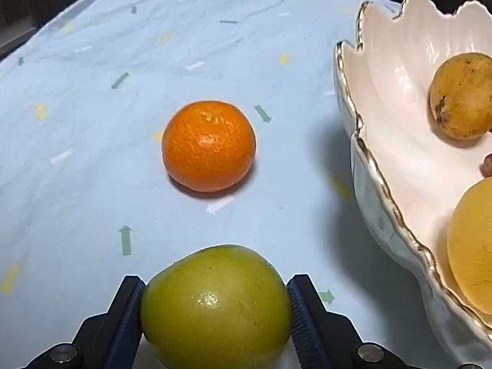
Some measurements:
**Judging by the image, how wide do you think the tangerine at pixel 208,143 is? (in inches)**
about 1.7 in

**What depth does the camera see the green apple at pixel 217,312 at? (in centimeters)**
about 9.5 cm

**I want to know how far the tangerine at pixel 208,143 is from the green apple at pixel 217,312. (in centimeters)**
about 8.4 cm

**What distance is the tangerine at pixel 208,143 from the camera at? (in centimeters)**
about 15.9 cm

